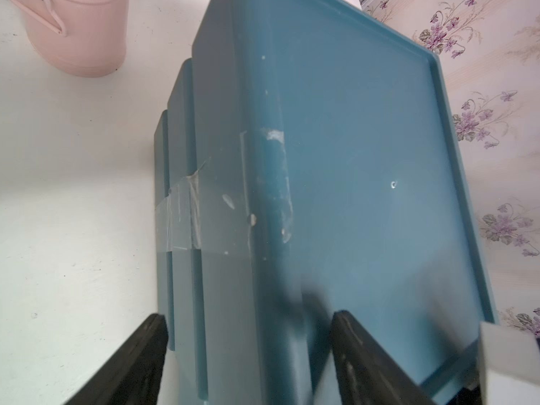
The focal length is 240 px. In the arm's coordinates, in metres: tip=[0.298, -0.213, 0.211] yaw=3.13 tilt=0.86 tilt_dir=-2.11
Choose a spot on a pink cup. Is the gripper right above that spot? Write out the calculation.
Pink cup: pixel (76, 12)
Where the gripper would land: (250, 323)
Offset right in the picture ≈ -0.094 m
Offset up in the picture ≈ 0.201 m
Picture right, in the arm's axes = (cos(yaw), sin(yaw)) = (cos(3.13), sin(3.13)) = (-1.000, 0.012)
Picture up, in the arm's axes = (-sin(yaw), cos(yaw)) = (-0.012, -1.000)
Move = offset right * picture right + offset up * picture up = -0.094 * (-1.000, 0.012) + 0.201 * (-0.012, -1.000) = (0.092, -0.202) m
Target = tip + move = (0.298, -0.213) + (0.092, -0.202) = (0.390, -0.415) m
Length of the move = sqrt(0.092^2 + (-0.202)^2) = 0.222 m
Lined up (within 0.02 m)? 0.222 >= 0.02, so no
